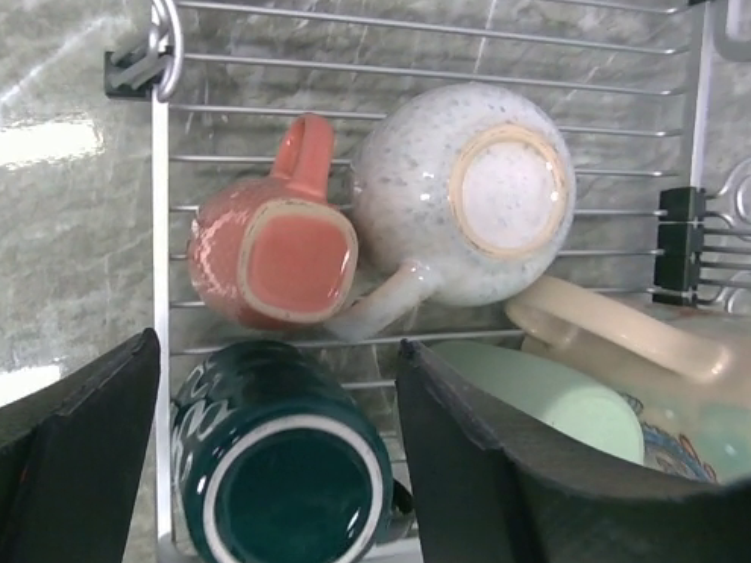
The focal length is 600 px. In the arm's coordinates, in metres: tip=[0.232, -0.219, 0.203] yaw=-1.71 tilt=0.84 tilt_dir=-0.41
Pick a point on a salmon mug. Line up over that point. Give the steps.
Salmon mug: pixel (270, 246)
Where the gripper would land: (223, 308)
Offset right in the picture ≈ 0.013 m
Offset up in the picture ≈ 0.025 m
Picture right, in the arm's axes = (cos(yaw), sin(yaw)) = (cos(-1.71), sin(-1.71)) = (-0.139, -0.990)
Picture up, in the arm's axes = (-sin(yaw), cos(yaw)) = (0.990, -0.139)
Move = offset right · picture right + offset up · picture up = 0.013 · (-0.139, -0.990) + 0.025 · (0.990, -0.139) = (0.023, -0.016) m
Target = tip + move = (0.232, -0.219) + (0.023, -0.016) = (0.255, -0.235) m
Distance to move = √(0.023² + (-0.016)²) = 0.028 m
Already lined up (within 0.02 m)? 0.028 ≥ 0.02, so no
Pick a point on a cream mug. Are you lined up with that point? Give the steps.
Cream mug: pixel (463, 185)
Where the gripper would land: (223, 308)
Offset right in the picture ≈ 0.088 m
Offset up in the picture ≈ 0.049 m
Picture right, in the arm's axes = (cos(yaw), sin(yaw)) = (cos(-1.71), sin(-1.71)) = (-0.139, -0.990)
Picture up, in the arm's axes = (-sin(yaw), cos(yaw)) = (0.990, -0.139)
Move = offset right · picture right + offset up · picture up = 0.088 · (-0.139, -0.990) + 0.049 · (0.990, -0.139) = (0.036, -0.094) m
Target = tip + move = (0.232, -0.219) + (0.036, -0.094) = (0.268, -0.313) m
Distance to move = √(0.036² + (-0.094)²) = 0.101 m
Lined up (within 0.02 m)? 0.101 ≥ 0.02, so no
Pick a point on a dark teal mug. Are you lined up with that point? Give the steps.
Dark teal mug: pixel (289, 489)
Where the gripper would land: (223, 308)
Offset right in the picture ≈ 0.021 m
Offset up in the picture ≈ -0.065 m
Picture right, in the arm's axes = (cos(yaw), sin(yaw)) = (cos(-1.71), sin(-1.71)) = (-0.139, -0.990)
Picture up, in the arm's axes = (-sin(yaw), cos(yaw)) = (0.990, -0.139)
Move = offset right · picture right + offset up · picture up = 0.021 · (-0.139, -0.990) + (-0.065) · (0.990, -0.139) = (-0.067, -0.012) m
Target = tip + move = (0.232, -0.219) + (-0.067, -0.012) = (0.165, -0.231) m
Distance to move = √((-0.067)² + (-0.012)²) = 0.068 m
Lined up (within 0.02 m)? 0.068 ≥ 0.02, so no
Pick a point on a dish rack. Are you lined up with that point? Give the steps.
Dish rack: pixel (289, 14)
Where the gripper would land: (223, 308)
Offset right in the picture ≈ 0.052 m
Offset up in the picture ≈ 0.151 m
Picture right, in the arm's axes = (cos(yaw), sin(yaw)) = (cos(-1.71), sin(-1.71)) = (-0.139, -0.990)
Picture up, in the arm's axes = (-sin(yaw), cos(yaw)) = (0.990, -0.139)
Move = offset right · picture right + offset up · picture up = 0.052 · (-0.139, -0.990) + 0.151 · (0.990, -0.139) = (0.142, -0.072) m
Target = tip + move = (0.232, -0.219) + (0.142, -0.072) = (0.374, -0.291) m
Distance to move = √(0.142² + (-0.072)²) = 0.159 m
Lined up (within 0.02 m)? 0.159 ≥ 0.02, so no
